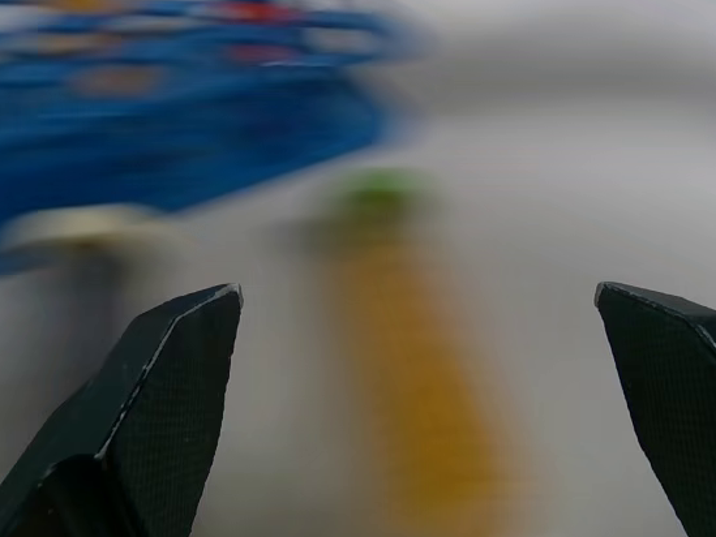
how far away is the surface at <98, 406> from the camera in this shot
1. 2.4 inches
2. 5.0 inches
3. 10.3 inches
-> 1
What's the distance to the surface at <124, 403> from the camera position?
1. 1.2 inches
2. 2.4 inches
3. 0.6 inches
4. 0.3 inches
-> 2
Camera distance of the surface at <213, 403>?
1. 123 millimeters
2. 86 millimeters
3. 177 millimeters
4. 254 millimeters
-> 2
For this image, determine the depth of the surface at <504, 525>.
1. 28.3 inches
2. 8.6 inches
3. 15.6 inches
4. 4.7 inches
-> 4
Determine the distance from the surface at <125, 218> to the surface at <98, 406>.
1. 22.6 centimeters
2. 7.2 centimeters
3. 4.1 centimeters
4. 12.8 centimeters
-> 4
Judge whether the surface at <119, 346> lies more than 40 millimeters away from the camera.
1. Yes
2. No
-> 1
